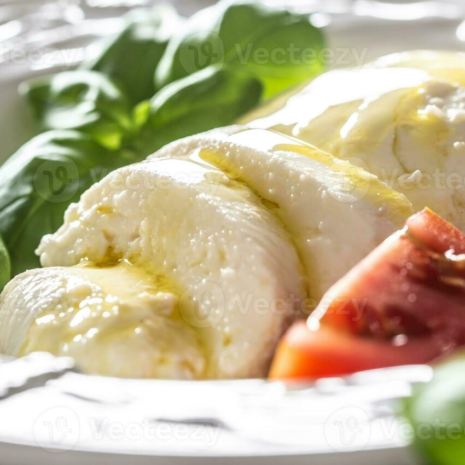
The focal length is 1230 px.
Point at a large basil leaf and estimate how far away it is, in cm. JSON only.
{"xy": [246, 45], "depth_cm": 34.1}
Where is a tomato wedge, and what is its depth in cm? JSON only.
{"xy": [397, 305], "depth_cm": 22.0}
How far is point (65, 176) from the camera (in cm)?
30.2
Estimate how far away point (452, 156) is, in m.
0.268
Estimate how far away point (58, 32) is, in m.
0.384
